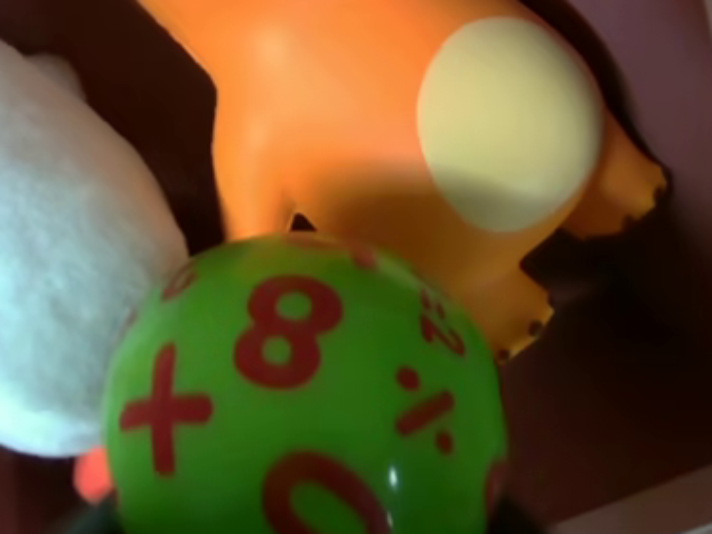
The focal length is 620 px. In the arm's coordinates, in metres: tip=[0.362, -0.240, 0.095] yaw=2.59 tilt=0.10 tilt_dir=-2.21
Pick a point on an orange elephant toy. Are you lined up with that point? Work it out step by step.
Orange elephant toy: pixel (418, 130)
Going straight down, the gripper lands at: (307, 264)
Error right in the picture ≈ 0.020 m
Error up in the picture ≈ 0.050 m
Picture right, in the arm's axes = (cos(yaw), sin(yaw)) = (cos(2.59), sin(2.59)) = (-0.852, 0.524)
Picture up, in the arm's axes = (-sin(yaw), cos(yaw)) = (-0.524, -0.852)
Move = error right × picture right + error up × picture up = 0.020 × (-0.852, 0.524) + 0.050 × (-0.524, -0.852) = (-0.043, -0.032) m
Goal = tip + move = (0.362, -0.240) + (-0.043, -0.032) = (0.319, -0.272) m
Distance to move = √((-0.043)² + (-0.032)²) = 0.054 m
Lined up (within 0.02 m)? 0.054 ≥ 0.02, so no
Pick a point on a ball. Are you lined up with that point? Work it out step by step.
Ball: pixel (304, 420)
Going straight down, the gripper lands at: (307, 264)
Error right in the picture ≈ 0.000 m
Error up in the picture ≈ 0.025 m (measured parallel to the ground, though from here the point appears below the landing spot)
Picture right, in the arm's axes = (cos(yaw), sin(yaw)) = (cos(2.59), sin(2.59)) = (-0.852, 0.524)
Picture up, in the arm's axes = (-sin(yaw), cos(yaw)) = (-0.524, -0.852)
Move = error right × picture right + error up × picture up = 0.000 × (-0.852, 0.524) + 0.025 × (-0.524, -0.852) = (-0.013, -0.021) m
Goal = tip + move = (0.362, -0.240) + (-0.013, -0.021) = (0.349, -0.261) m
Distance to move = √((-0.013)² + (-0.021)²) = 0.025 m
Lined up (within 0.02 m)? 0.025 ≥ 0.02, so no
